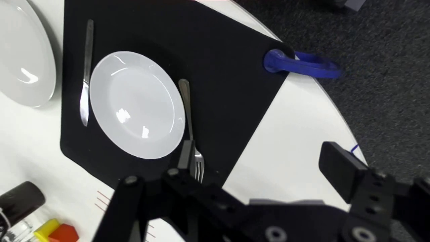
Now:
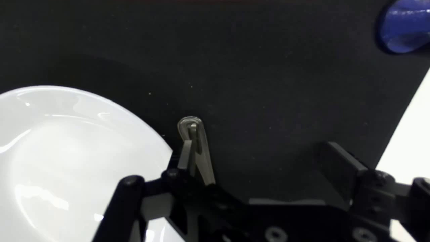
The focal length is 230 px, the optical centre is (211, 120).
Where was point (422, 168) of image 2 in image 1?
[281, 127]
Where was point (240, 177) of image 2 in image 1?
[202, 112]
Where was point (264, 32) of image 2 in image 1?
[219, 49]
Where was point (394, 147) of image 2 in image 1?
[269, 114]
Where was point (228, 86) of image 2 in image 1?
[202, 69]
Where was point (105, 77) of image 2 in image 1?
[152, 53]
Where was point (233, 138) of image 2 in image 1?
[201, 93]
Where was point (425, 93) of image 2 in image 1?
[283, 92]
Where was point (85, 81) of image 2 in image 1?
[144, 52]
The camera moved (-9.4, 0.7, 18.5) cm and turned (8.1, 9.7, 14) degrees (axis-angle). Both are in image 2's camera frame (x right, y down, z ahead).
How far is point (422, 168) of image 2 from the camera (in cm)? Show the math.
In image 1: (281, 127)
Lens distortion: small
With the camera's turn undone = (281, 127) rotated by (-8.1, -9.7, -14) degrees = (244, 147)
Disparity in x = 244 − 422 = -178 px
Pixels from centre = 244 − 211 = 33 px
Depth = (focal length × move right − pixels from centre × move ahead) / disparity = (230 × (-9.4) − 33 × 18.5) / (-178) = (-2162 − 610.5) / (-178) = -2772.5 / (-178) = 15.6 cm
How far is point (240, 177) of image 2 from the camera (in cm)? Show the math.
In image 1: (202, 112)
Lens distortion: small
With the camera's turn undone = (202, 112) rotated by (-8.1, -9.7, -14) degrees = (165, 152)
Disparity in x = 165 − 240 = -75 px
Pixels from centre = 165 − 211 = -46 px
Depth = (focal length × move right − pixels from centre × move ahead) / disparity = (230 × (-9.4) − (-46) × 18.5) / (-75) = (-2162 − (-851)) / (-75) = -1311 / (-75) = 17.5 cm
